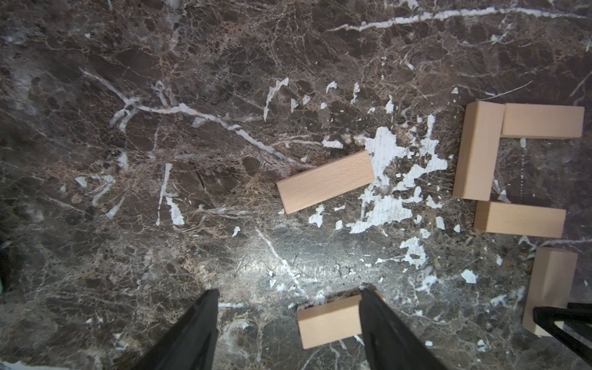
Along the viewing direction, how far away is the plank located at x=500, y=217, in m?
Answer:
0.210 m
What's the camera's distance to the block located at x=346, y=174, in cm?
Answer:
19.1 cm
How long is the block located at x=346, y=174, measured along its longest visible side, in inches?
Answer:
3.5 in
